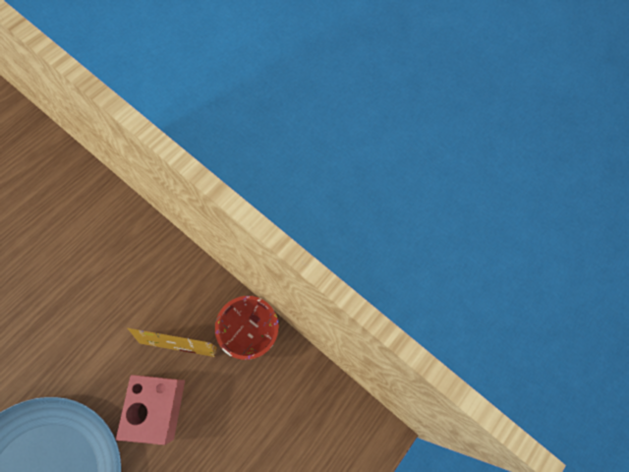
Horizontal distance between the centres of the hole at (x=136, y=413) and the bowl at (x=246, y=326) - 17.9 centimeters
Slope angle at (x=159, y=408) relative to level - 0 degrees
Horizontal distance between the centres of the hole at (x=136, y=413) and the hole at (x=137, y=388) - 3.1 centimeters
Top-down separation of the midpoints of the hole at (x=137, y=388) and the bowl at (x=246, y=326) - 16.4 centimeters
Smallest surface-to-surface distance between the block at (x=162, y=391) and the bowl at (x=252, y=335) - 7.0 centimeters
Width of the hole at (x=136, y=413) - 2.8 centimeters
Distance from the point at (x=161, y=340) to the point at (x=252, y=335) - 13.0 centimeters
